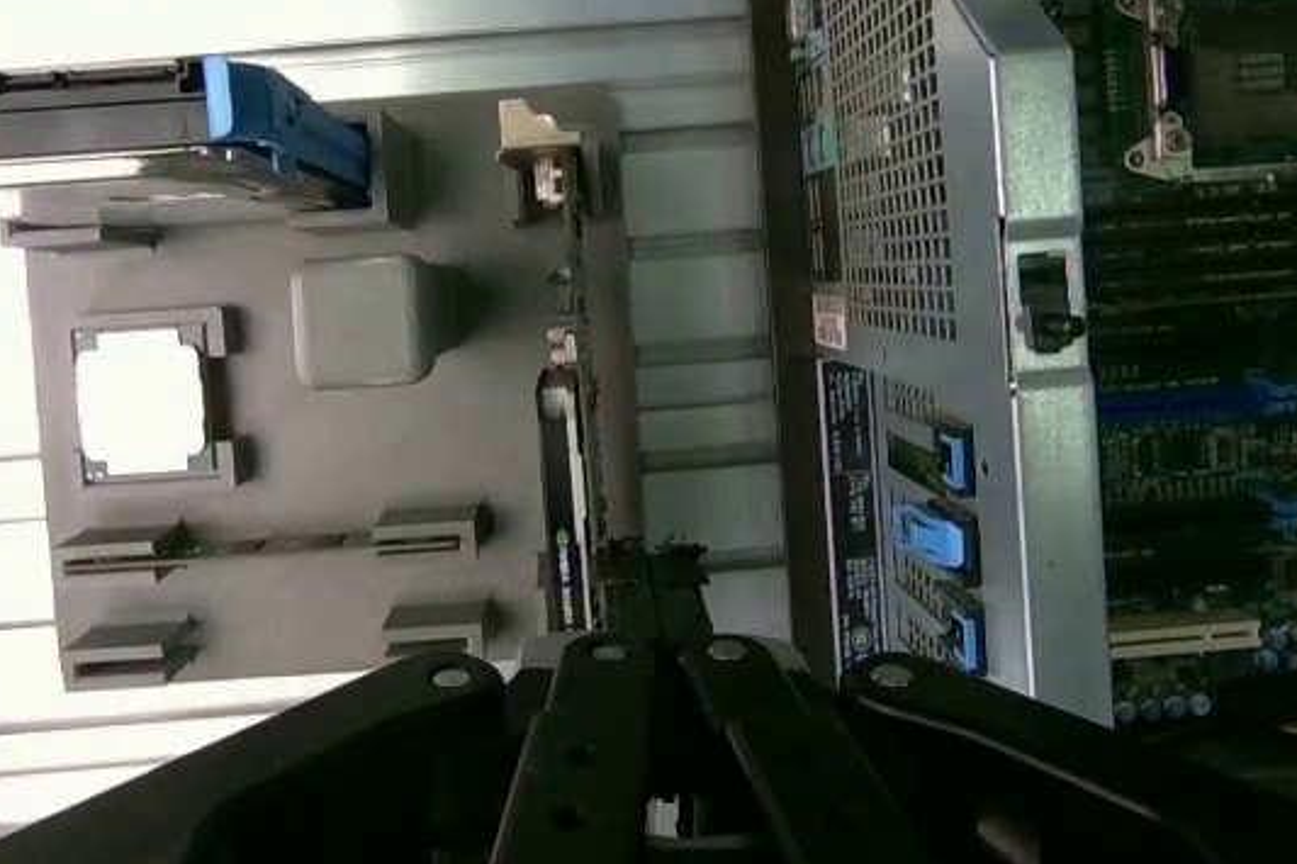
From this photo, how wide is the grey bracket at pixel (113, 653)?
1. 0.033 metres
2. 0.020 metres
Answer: 2
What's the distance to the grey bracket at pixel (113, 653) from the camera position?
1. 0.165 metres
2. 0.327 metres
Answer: 2
